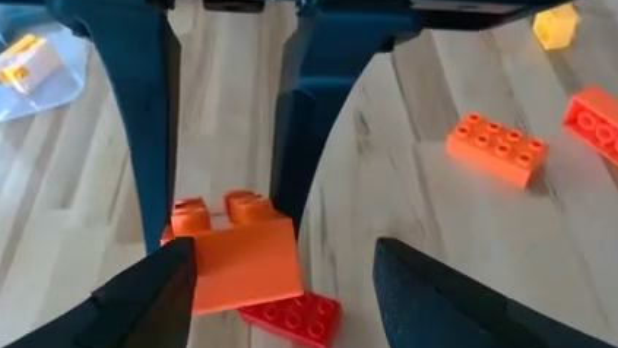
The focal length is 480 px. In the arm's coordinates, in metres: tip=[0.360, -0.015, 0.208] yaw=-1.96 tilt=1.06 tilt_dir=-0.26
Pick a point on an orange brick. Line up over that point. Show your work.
Orange brick: at (247, 253)
Spot straight below the gripper: below the image
Offset right in the image ≈ -0.014 m
Offset up in the image ≈ 0.010 m
Image right, in the arm's axes = (cos(yaw), sin(yaw)) = (cos(-1.96), sin(-1.96)) = (-0.379, -0.925)
Image up, in the arm's axes = (-sin(yaw), cos(yaw)) = (0.925, -0.379)
Move = offset right × image right + offset up × image up = -0.014 × (-0.379, -0.925) + 0.010 × (0.925, -0.379) = (0.015, 0.009) m
Target = tip + move = (0.360, -0.015) + (0.015, 0.009) = (0.375, -0.006) m
Length of the move = √(0.015² + 0.009²) = 0.017 m
Already lined up (within 0.02 m)? 0.017 < 0.02, so yes
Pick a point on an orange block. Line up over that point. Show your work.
Orange block: at (487, 145)
Spot straight below the gripper: below the image
Offset right in the image ≈ 0.127 m
Offset up in the image ≈ 0.194 m
Image right, in the arm's axes = (cos(yaw), sin(yaw)) = (cos(-1.96), sin(-1.96)) = (-0.379, -0.925)
Image up, in the arm's axes = (-sin(yaw), cos(yaw)) = (0.925, -0.379)
Move = offset right × image right + offset up × image up = 0.127 × (-0.379, -0.925) + 0.194 × (0.925, -0.379) = (0.131, -0.191) m
Target = tip + move = (0.360, -0.015) + (0.131, -0.191) = (0.491, -0.206) m
Length of the move = √(0.131² + (-0.191)²) = 0.232 m
Already lined up (within 0.02 m)? 0.232 ≥ 0.02, so no
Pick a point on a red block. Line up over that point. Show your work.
Red block: at (298, 319)
Spot straight below the gripper: below the image
Offset right in the image ≈ -0.026 m
Offset up in the image ≈ 0.074 m
Image right, in the arm's axes = (cos(yaw), sin(yaw)) = (cos(-1.96), sin(-1.96)) = (-0.379, -0.925)
Image up, in the arm's axes = (-sin(yaw), cos(yaw)) = (0.925, -0.379)
Move = offset right × image right + offset up × image up = -0.026 × (-0.379, -0.925) + 0.074 × (0.925, -0.379) = (0.078, -0.004) m
Target = tip + move = (0.360, -0.015) + (0.078, -0.004) = (0.438, -0.019) m
Length of the move = √(0.078² + (-0.004)²) = 0.078 m
Already lined up (within 0.02 m)? 0.078 ≥ 0.02, so no
